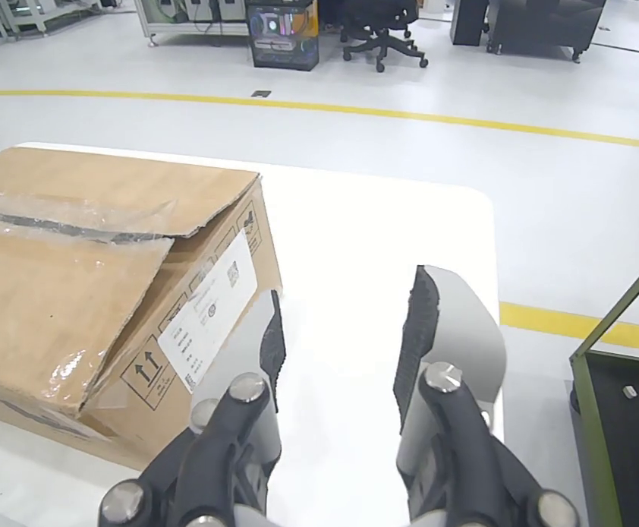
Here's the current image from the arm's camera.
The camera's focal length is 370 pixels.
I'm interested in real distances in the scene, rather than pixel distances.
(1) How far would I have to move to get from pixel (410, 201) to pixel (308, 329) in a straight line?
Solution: 281 millimetres.
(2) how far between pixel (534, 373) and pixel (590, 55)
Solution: 3346 millimetres.
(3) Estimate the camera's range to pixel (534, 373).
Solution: 989 millimetres.
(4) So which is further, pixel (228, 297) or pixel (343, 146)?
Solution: Pixel (343, 146).
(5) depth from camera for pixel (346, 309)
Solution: 437 millimetres.
